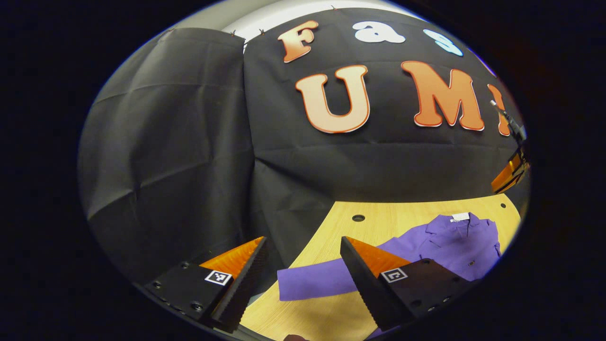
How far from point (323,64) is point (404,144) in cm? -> 54.1
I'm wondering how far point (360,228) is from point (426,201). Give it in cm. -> 40.5
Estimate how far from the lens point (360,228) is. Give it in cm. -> 54.6
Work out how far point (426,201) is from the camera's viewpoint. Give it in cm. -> 56.4
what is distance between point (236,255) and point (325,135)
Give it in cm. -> 66.9
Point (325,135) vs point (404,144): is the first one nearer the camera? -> No.
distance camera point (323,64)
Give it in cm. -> 51.6
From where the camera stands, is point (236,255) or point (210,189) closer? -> point (236,255)
